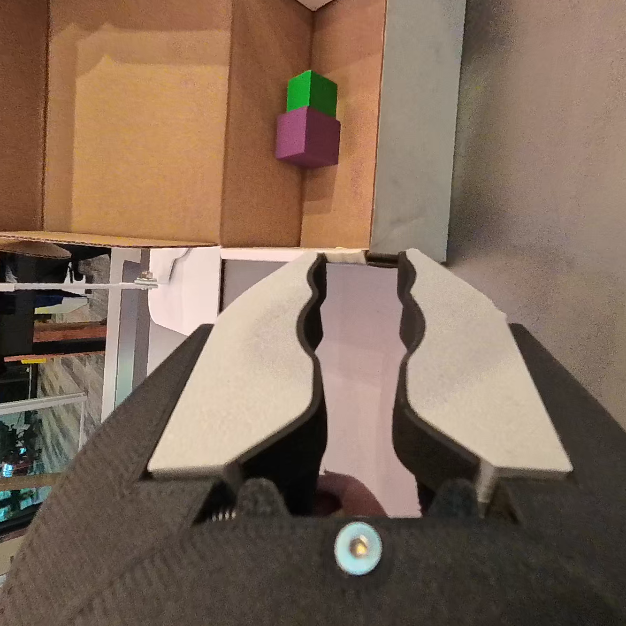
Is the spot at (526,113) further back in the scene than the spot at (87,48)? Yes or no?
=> No
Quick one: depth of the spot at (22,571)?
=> The estimated depth of the spot at (22,571) from the camera is 59 mm.
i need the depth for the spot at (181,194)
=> The distance between the camera and the spot at (181,194) comes out to 209 mm.
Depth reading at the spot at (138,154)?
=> The spot at (138,154) sits 211 mm from the camera.
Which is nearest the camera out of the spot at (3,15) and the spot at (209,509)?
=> In the depth comparison of the spot at (3,15) and the spot at (209,509), the closer one is the spot at (209,509).
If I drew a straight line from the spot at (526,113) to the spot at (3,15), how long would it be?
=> In the real scene, the spot at (526,113) and the spot at (3,15) are separated by 248 mm, point to point.
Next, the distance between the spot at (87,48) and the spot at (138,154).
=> From the spot at (87,48) to the spot at (138,154) it is 62 mm.
